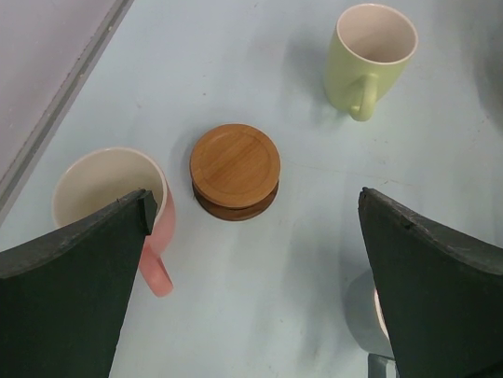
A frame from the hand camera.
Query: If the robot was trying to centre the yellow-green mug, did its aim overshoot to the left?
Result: yes
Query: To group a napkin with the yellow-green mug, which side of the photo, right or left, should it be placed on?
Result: right
